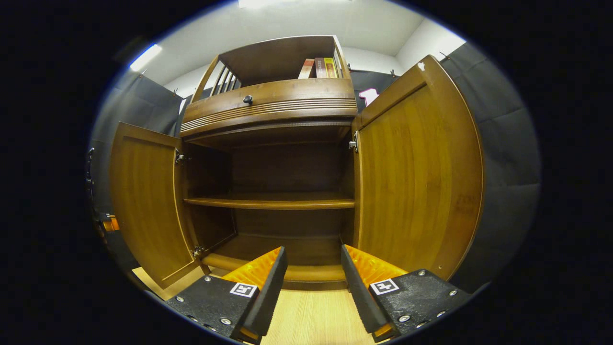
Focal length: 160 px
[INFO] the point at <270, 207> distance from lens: 35 centimeters
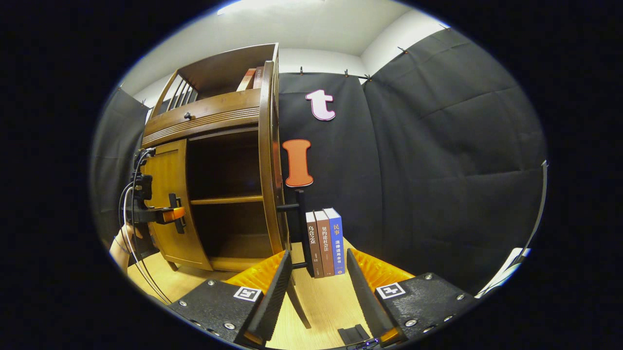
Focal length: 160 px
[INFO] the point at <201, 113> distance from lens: 35 centimeters
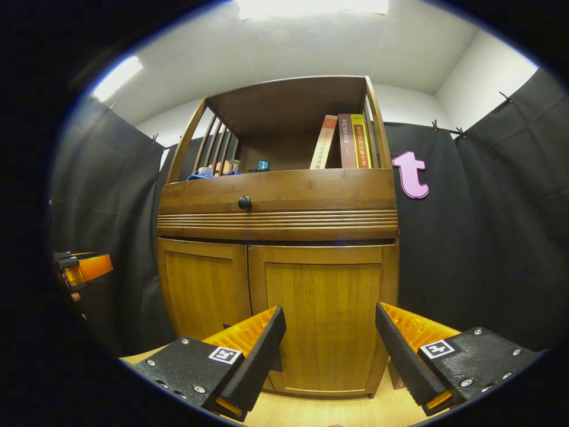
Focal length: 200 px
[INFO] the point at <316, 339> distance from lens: 28 centimeters
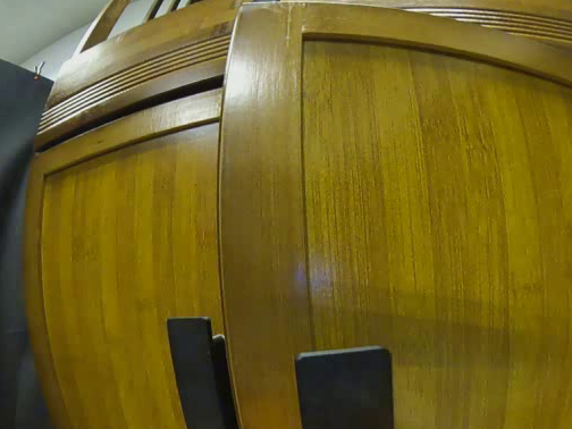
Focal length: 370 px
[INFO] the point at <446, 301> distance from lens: 14 centimeters
